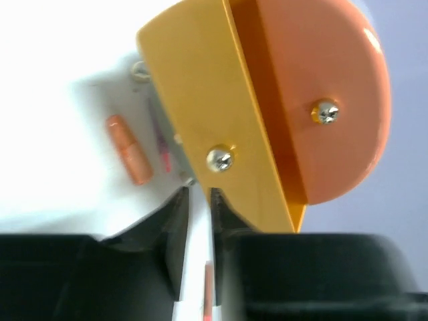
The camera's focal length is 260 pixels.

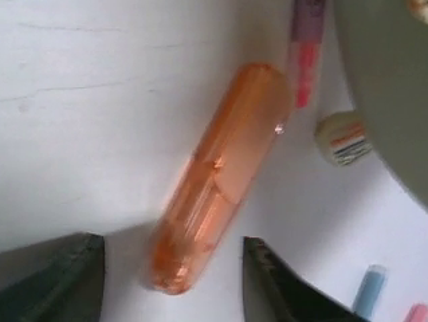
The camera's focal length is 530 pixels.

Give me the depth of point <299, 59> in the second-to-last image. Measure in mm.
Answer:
209
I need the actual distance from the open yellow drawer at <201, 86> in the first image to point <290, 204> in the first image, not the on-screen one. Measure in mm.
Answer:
165
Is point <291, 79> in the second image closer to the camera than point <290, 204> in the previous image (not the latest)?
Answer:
Yes.
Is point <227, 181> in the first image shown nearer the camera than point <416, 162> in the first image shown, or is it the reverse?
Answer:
point <227, 181> in the first image shown
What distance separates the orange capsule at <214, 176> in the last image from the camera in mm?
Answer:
176
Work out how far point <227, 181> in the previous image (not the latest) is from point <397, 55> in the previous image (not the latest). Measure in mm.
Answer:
513
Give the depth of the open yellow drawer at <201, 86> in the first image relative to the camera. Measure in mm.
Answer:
206
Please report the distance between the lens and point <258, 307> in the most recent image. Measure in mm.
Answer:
108
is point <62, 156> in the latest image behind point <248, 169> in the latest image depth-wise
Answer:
No.
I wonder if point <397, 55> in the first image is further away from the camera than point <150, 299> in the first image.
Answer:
Yes.
